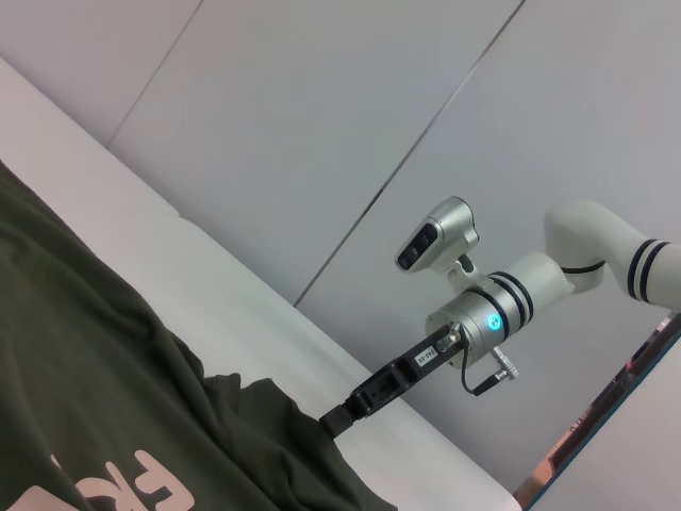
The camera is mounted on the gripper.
Give me the difference in range between the point at (529,83) and the point at (178,383), the first being farther. Answer in a sentence.
Answer:
Measured from the camera, the point at (529,83) sits behind the point at (178,383) by 0.357 m.
camera to the point at (136,133) distance pls
Tell me briefly.
Answer:
The point at (136,133) sits 0.957 m from the camera.
Ranking the point at (252,472) and the point at (615,478) by distance from the camera, which comes out farther? Answer in a sentence.
Answer:
Of the point at (252,472) and the point at (615,478), the camera is farther from the point at (615,478).
Let me check the distance from the point at (615,478) to the point at (178,383). Reply in plain English.
Answer:
Straight-line distance, the point at (615,478) to the point at (178,383): 2.243 m.
If you stretched a string from the point at (309,341) straight to the point at (252,472), how long would it be? Answer in a sentence.
Answer:
The segment joining the point at (309,341) and the point at (252,472) has a length of 0.371 m.
